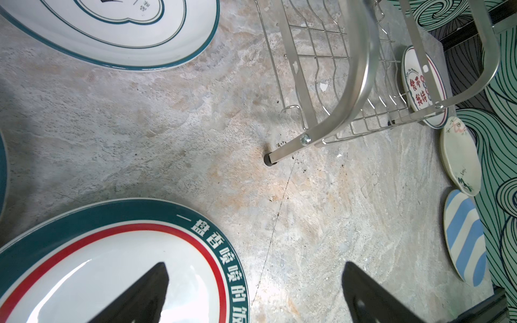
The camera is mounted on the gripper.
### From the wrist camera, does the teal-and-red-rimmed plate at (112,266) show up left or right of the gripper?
left

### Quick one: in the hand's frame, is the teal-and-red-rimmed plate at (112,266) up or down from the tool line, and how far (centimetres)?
down: 5.2

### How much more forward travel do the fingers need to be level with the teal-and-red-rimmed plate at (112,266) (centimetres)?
4.2

